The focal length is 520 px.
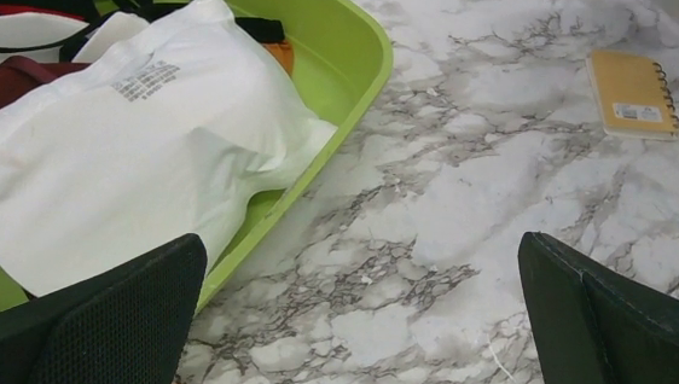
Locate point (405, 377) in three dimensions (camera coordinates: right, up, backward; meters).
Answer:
(0.048, -0.132, -0.373)

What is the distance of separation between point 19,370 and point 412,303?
0.343 m

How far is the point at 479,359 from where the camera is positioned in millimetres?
383

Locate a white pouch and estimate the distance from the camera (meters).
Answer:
[111, 149], 0.339 meters

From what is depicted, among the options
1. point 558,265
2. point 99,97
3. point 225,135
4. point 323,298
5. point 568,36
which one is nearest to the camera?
point 558,265

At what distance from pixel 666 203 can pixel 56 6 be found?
0.555 m

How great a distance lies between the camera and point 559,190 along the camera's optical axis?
1.521ft

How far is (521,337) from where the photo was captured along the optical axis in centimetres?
39.4

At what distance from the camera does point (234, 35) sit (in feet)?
1.364

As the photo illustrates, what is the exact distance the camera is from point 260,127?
0.385 m

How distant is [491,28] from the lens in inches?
22.08

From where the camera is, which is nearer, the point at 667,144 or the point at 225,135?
the point at 225,135

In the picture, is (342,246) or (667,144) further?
(667,144)

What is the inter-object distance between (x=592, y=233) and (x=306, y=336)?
0.861 feet

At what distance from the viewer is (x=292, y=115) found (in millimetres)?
418

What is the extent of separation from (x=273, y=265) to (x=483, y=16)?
36.7cm

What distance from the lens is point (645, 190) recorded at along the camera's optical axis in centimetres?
47.2

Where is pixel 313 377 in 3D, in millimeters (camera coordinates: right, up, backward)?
(-17, -128, -368)
